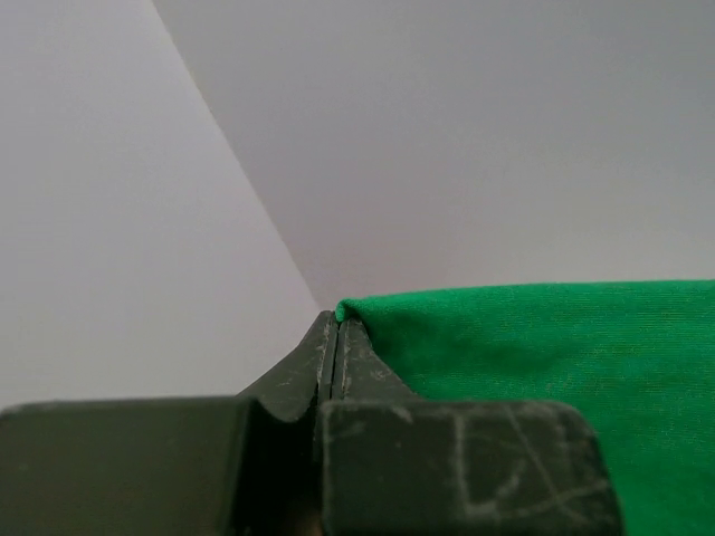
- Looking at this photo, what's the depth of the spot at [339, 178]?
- 597 millimeters, roughly.
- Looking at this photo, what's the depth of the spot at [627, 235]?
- 568 millimeters, roughly.
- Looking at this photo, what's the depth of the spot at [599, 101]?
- 473 millimeters, roughly.
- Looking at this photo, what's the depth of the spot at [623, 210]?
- 548 millimeters, roughly.
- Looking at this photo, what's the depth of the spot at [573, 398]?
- 166 millimeters, roughly.
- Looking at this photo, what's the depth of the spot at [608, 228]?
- 568 millimeters, roughly.
